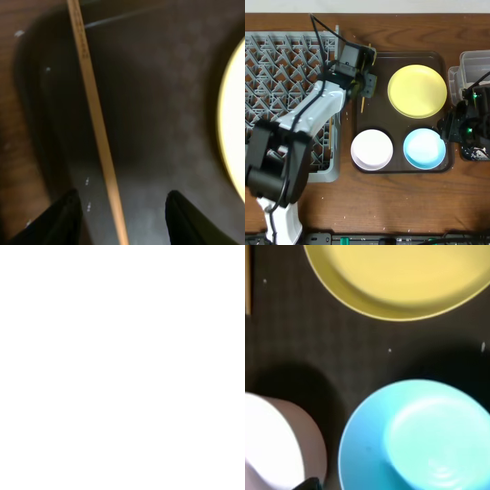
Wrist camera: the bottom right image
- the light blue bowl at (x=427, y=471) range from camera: 25 centimeters
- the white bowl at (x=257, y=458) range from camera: 34 centimeters
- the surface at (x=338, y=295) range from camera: 27 centimeters
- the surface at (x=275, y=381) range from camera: 33 centimeters
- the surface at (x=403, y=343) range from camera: 27 centimeters
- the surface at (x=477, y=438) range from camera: 23 centimeters
